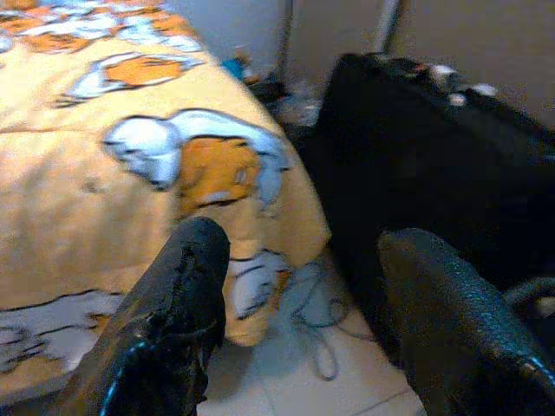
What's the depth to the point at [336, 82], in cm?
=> 105.8cm.
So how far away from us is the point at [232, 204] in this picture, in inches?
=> 22.5in.
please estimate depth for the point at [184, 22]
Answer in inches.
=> 39.6in.
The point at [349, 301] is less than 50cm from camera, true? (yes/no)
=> No.
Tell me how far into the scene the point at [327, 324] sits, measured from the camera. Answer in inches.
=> 38.4in.
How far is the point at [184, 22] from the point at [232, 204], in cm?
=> 70.6cm.
